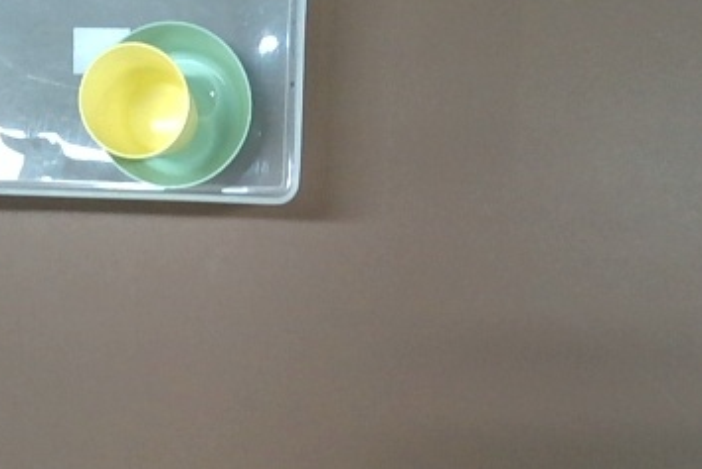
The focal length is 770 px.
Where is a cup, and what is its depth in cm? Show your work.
Pixel: (139, 113)
Edges: (117, 46), (153, 157)
Apparent span = sqrt((153 - 117)^2 + (157 - 46)^2) = 117 px
Real span ≈ 7.6 cm
Distance = focal length * real span / apparent span = 770 * 7.6 / 117 = 50.0 cm
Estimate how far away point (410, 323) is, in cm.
61.9
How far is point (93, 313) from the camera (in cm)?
63.1
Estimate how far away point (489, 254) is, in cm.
60.9
